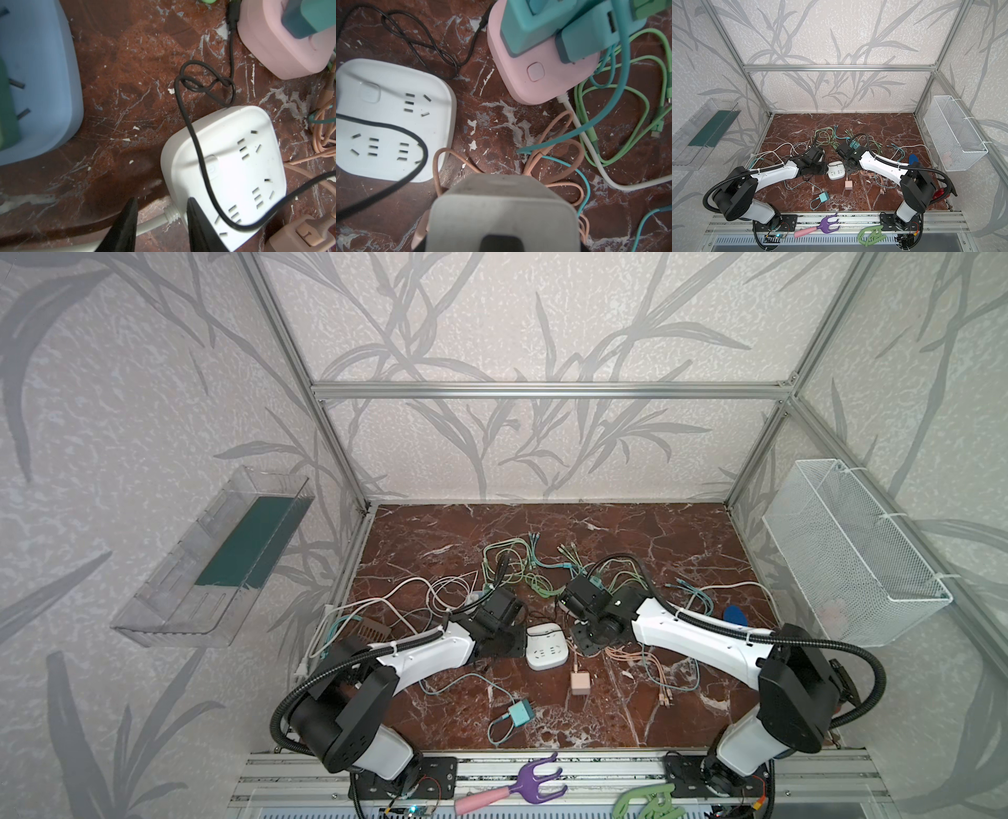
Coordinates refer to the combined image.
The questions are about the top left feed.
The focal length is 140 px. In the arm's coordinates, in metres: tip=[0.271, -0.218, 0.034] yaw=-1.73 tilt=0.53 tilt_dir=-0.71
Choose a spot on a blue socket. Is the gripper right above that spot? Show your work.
Blue socket: pixel (37, 76)
Where the gripper would land: (151, 188)
Error right in the image ≈ -0.065 m
Error up in the image ≈ 0.074 m
Image right, in the arm's axes = (cos(yaw), sin(yaw)) = (cos(-1.73), sin(-1.73)) = (-0.159, -0.987)
Image up, in the arm's axes = (-sin(yaw), cos(yaw)) = (0.987, -0.159)
Move = error right * image right + error up * image up = -0.065 * (-0.159, -0.987) + 0.074 * (0.987, -0.159) = (0.083, 0.052) m
Goal = tip + move = (0.271, -0.218) + (0.083, 0.052) = (0.354, -0.166) m
Length of the move = sqrt(0.083^2 + 0.052^2) = 0.098 m
Lined up (within 0.02 m)? 0.098 >= 0.02, so no
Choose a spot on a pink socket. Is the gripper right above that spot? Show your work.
Pink socket: pixel (284, 43)
Where the gripper would land: (151, 188)
Error right in the image ≈ 0.106 m
Error up in the image ≈ 0.114 m
Image right, in the arm's axes = (cos(yaw), sin(yaw)) = (cos(-1.73), sin(-1.73)) = (-0.159, -0.987)
Image up, in the arm's axes = (-sin(yaw), cos(yaw)) = (0.987, -0.159)
Move = error right * image right + error up * image up = 0.106 * (-0.159, -0.987) + 0.114 * (0.987, -0.159) = (0.096, -0.123) m
Goal = tip + move = (0.271, -0.218) + (0.096, -0.123) = (0.367, -0.341) m
Length of the move = sqrt(0.096^2 + (-0.123)^2) = 0.156 m
Lined up (within 0.02 m)? 0.156 >= 0.02, so no
